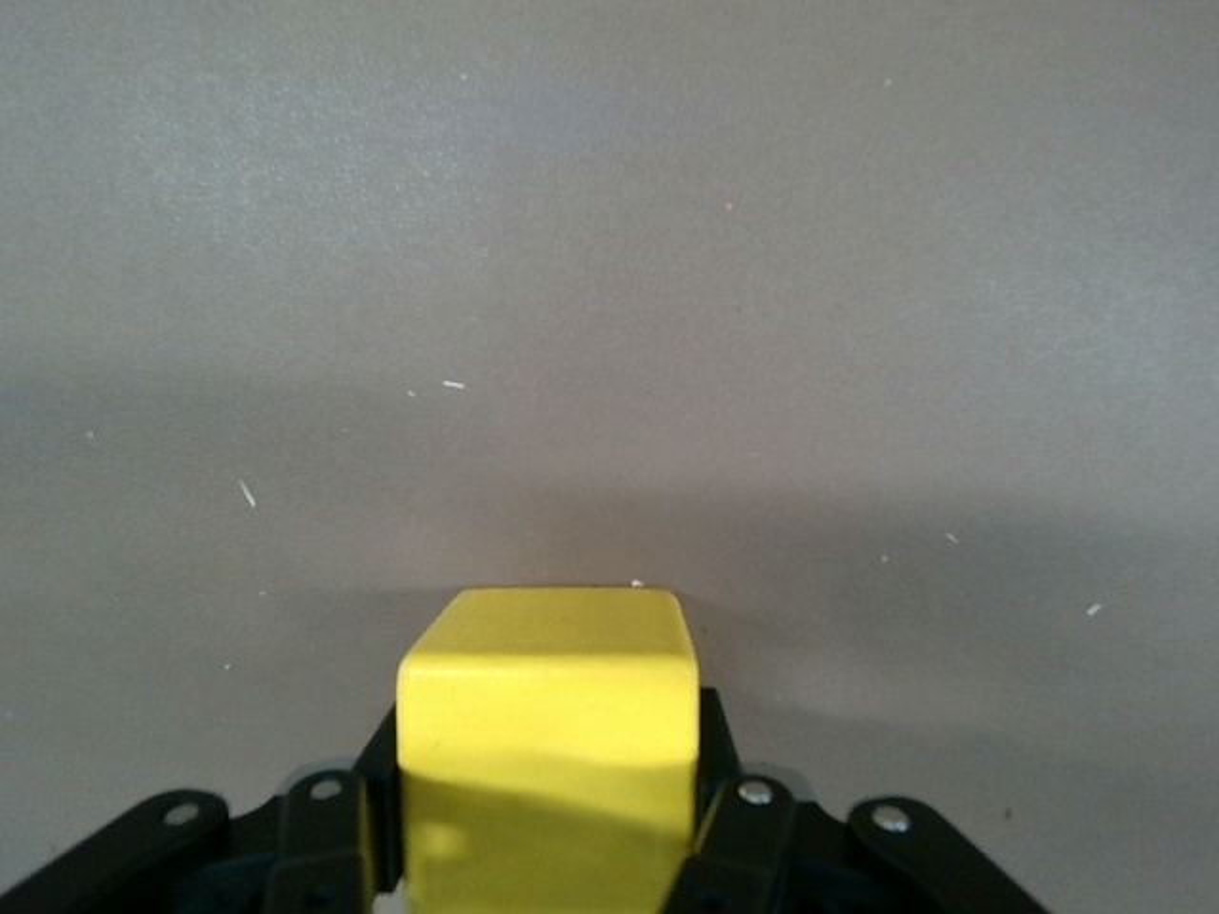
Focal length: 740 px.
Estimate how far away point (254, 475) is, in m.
0.164
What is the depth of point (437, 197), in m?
0.154
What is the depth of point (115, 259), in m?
0.158
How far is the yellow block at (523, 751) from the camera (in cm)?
12.2
